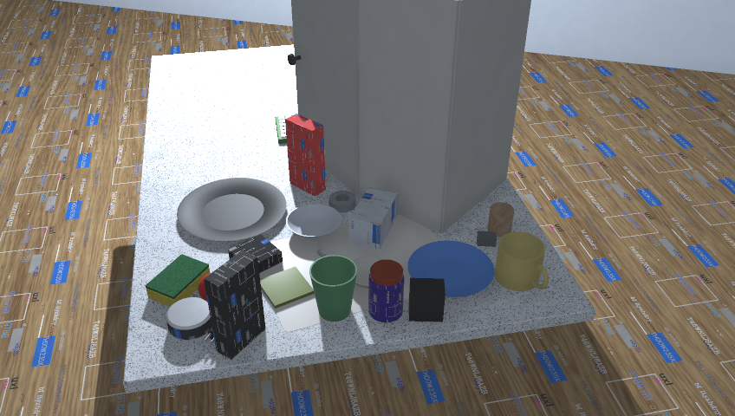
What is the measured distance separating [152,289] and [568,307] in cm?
80.7

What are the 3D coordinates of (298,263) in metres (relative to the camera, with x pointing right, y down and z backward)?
(-0.144, 0.117, -1.486)

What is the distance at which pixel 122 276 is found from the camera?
2376 millimetres

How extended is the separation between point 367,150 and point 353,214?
0.166 meters

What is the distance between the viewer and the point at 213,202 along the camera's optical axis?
5.441 ft

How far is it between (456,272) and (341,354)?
31.0 centimetres

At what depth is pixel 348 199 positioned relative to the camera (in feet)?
5.387

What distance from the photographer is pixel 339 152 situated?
1.685 m

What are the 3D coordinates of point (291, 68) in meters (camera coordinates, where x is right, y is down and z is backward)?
(-0.241, -0.445, -2.264)

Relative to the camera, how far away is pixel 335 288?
1.283 meters

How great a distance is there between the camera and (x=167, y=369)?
125.3 centimetres

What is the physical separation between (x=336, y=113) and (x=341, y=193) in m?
0.187

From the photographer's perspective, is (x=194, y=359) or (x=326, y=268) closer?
(x=194, y=359)

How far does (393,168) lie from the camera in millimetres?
1570

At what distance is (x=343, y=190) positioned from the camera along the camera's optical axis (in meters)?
1.707

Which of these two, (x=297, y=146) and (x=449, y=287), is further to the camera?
(x=297, y=146)

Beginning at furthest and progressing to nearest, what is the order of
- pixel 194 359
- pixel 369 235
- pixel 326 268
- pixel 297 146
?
1. pixel 297 146
2. pixel 369 235
3. pixel 326 268
4. pixel 194 359

